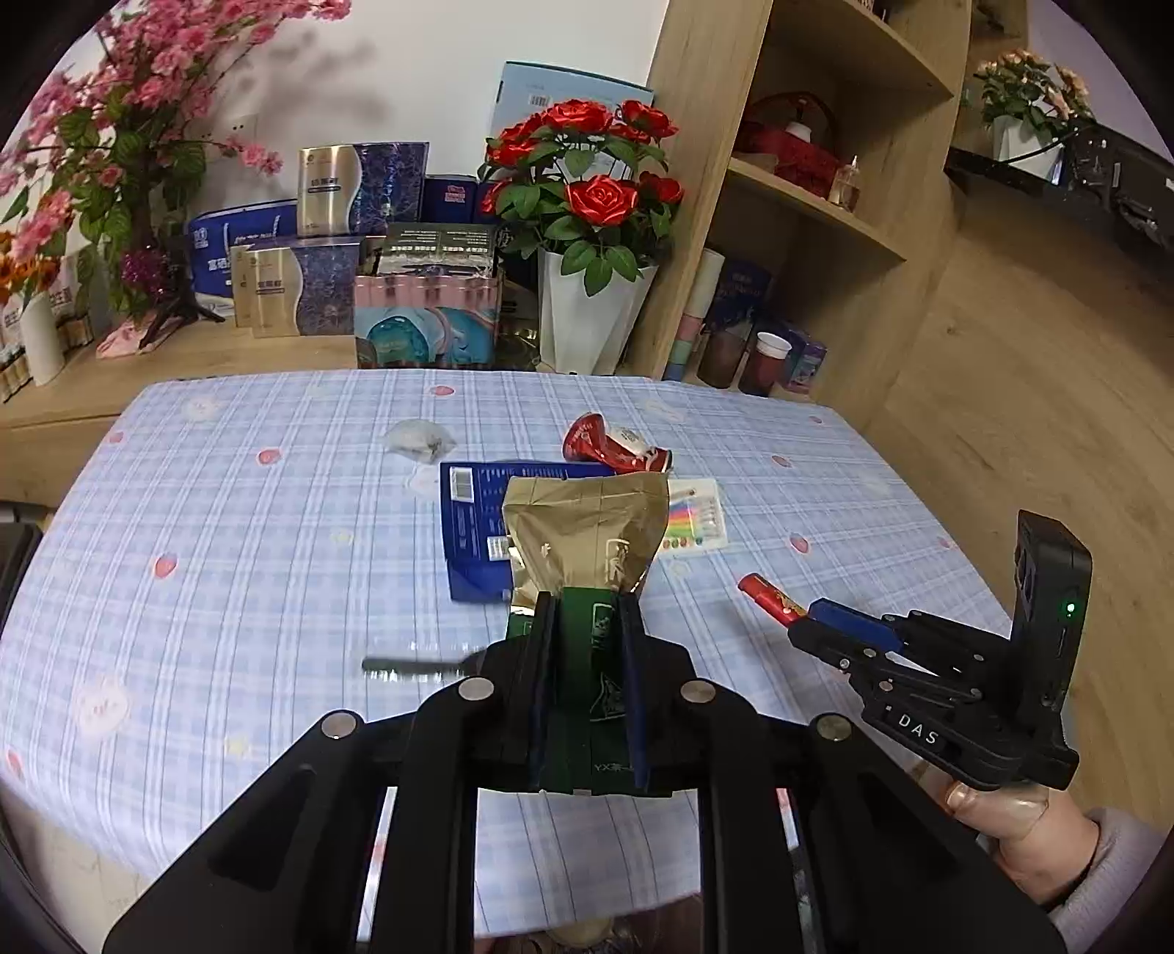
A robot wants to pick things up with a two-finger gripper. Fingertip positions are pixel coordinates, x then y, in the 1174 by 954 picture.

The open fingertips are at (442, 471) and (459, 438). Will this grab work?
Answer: No

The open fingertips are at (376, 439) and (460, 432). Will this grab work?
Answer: No

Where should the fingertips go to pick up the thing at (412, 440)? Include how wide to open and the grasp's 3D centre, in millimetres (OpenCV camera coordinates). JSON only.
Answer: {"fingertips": [[376, 445], [462, 440]], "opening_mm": 88, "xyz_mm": [-163, -45, 428]}

